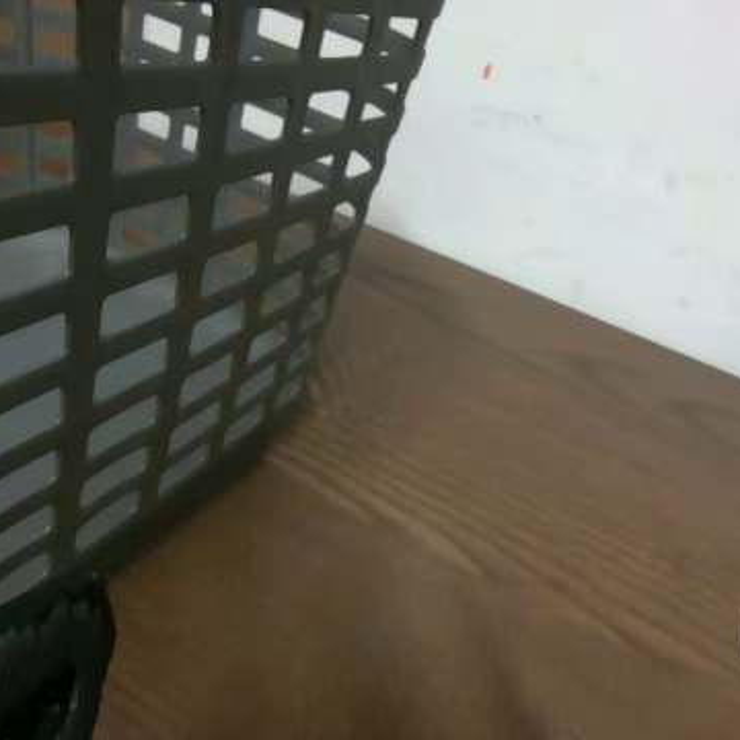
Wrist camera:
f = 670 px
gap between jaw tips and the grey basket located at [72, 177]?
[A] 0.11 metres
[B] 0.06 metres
[A] 0.11 metres
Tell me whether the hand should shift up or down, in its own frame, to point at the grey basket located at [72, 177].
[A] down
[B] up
[B] up
